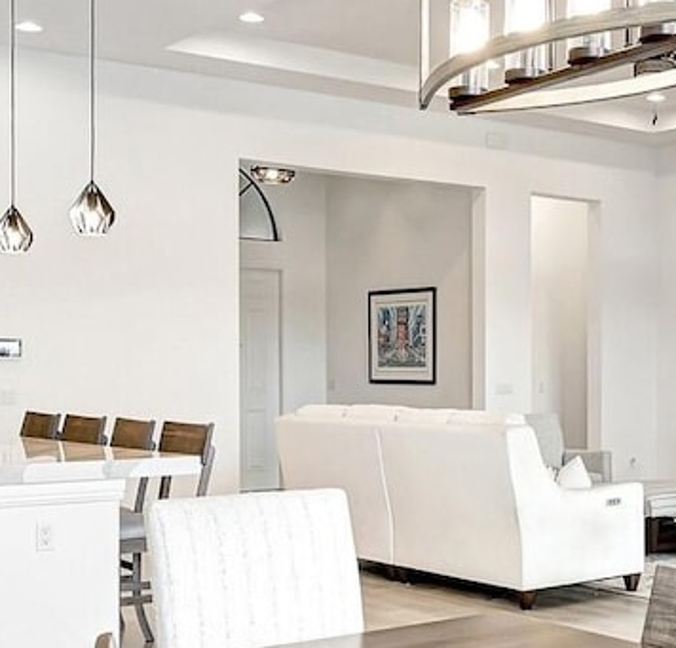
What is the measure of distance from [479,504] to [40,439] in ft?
7.05

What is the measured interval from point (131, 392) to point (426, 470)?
2.47m

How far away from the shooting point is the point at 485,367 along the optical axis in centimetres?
947

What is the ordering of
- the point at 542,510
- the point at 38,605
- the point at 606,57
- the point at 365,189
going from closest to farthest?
the point at 606,57 → the point at 38,605 → the point at 542,510 → the point at 365,189

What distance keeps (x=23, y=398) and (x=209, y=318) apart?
1.37 metres

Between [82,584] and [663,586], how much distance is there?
9.19ft

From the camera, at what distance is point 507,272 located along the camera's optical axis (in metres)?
9.69

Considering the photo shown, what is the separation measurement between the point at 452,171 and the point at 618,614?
4.42 meters

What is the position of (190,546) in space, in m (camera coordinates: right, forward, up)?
(-0.29, 2.42, -0.44)

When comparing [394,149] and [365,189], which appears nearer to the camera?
[394,149]

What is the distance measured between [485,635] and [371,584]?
440 centimetres

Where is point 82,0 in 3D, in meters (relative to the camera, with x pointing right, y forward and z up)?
(-1.34, 6.51, 1.69)

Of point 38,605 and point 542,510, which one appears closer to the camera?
point 38,605

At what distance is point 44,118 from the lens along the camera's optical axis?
7.59m

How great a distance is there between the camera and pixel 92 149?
7.60m

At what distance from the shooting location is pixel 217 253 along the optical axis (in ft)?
27.1

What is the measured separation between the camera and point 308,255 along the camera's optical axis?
11.9m

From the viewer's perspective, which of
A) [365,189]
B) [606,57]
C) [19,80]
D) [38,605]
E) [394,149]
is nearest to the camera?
[606,57]

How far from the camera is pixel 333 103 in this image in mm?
8789

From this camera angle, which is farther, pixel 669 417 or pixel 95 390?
pixel 669 417

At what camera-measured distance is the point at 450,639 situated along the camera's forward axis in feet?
7.83

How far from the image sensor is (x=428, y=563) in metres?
6.38

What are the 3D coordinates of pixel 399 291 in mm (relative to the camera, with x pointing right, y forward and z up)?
(554, 10934, 288)
